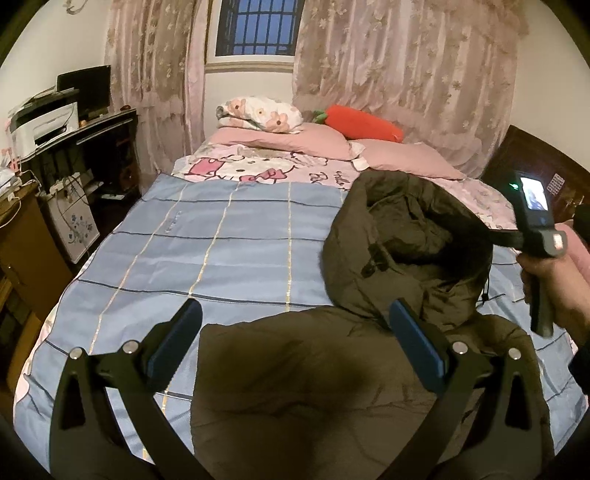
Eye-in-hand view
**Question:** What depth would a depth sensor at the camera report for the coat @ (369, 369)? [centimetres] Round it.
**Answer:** 20 cm

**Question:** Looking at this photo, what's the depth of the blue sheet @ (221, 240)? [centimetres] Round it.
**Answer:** 46 cm

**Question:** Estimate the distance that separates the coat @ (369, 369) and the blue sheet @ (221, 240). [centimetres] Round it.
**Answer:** 37 cm

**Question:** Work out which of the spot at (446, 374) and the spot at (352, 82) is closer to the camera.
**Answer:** the spot at (446, 374)

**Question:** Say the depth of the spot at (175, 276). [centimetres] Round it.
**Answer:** 36 cm

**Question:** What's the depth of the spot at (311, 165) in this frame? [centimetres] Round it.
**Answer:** 89 cm

